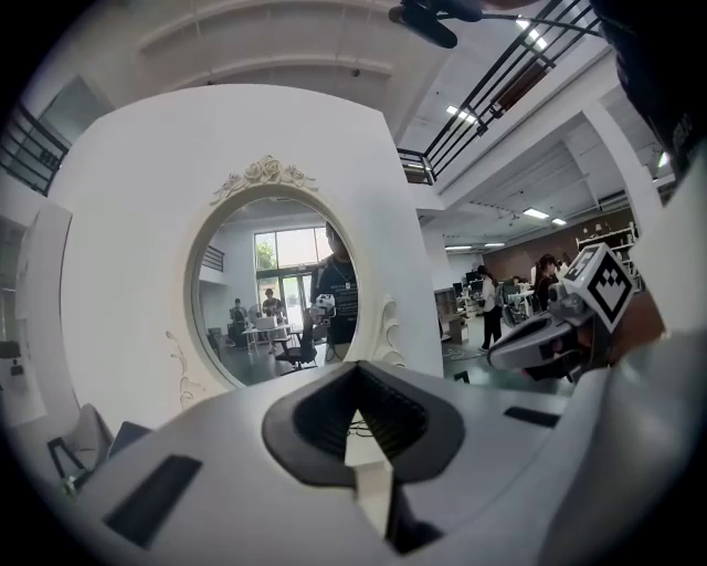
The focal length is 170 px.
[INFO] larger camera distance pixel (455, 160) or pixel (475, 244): pixel (475, 244)
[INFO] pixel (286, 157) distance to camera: 0.4 metres
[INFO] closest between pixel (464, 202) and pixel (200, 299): pixel (200, 299)
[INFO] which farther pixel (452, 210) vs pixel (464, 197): pixel (452, 210)
